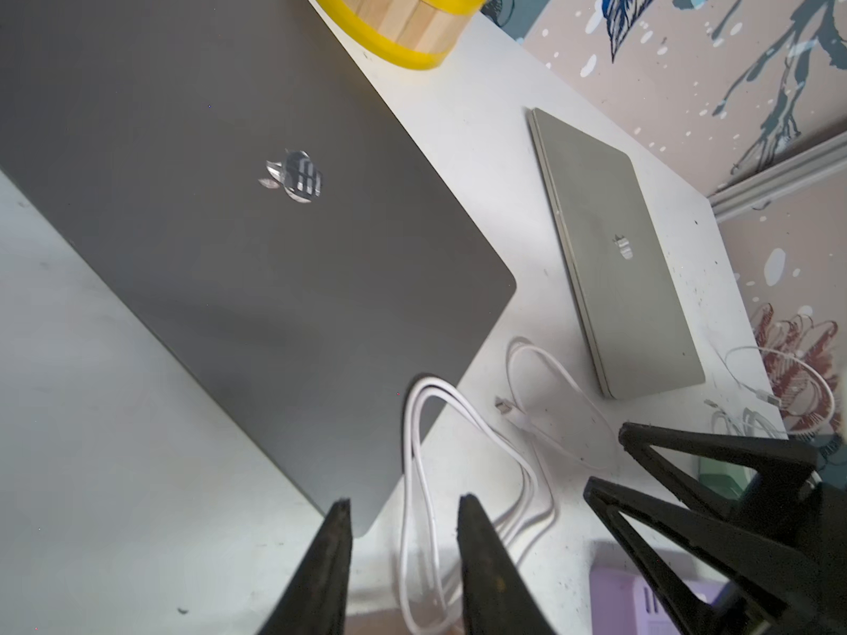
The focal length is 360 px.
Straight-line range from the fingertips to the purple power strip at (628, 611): 23.8 centimetres.
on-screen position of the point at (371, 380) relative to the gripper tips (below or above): Above.
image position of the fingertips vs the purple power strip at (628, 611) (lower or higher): Higher.
